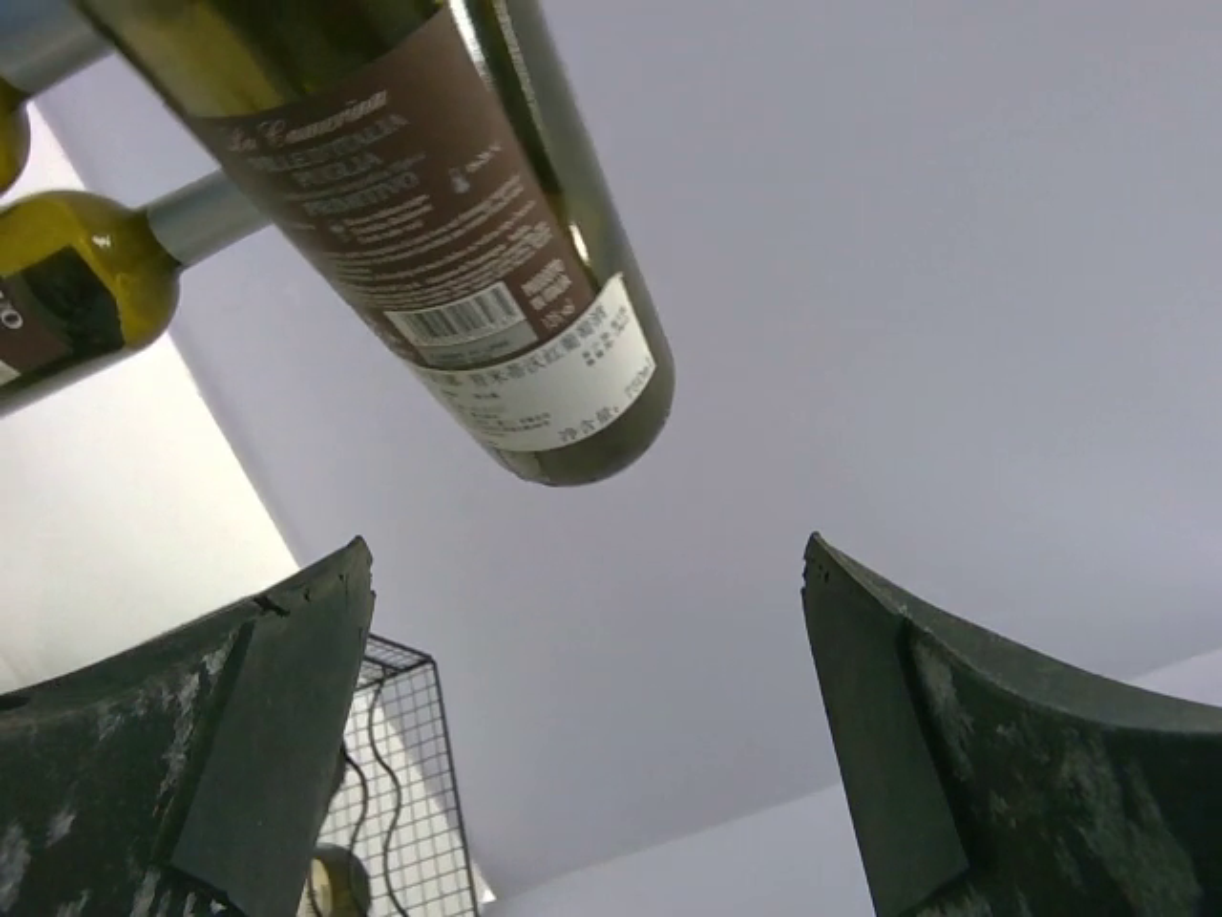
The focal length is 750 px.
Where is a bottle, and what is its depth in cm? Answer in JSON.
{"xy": [405, 134], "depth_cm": 13.5}
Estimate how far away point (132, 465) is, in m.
0.56
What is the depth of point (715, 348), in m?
0.66
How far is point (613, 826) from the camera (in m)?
0.80
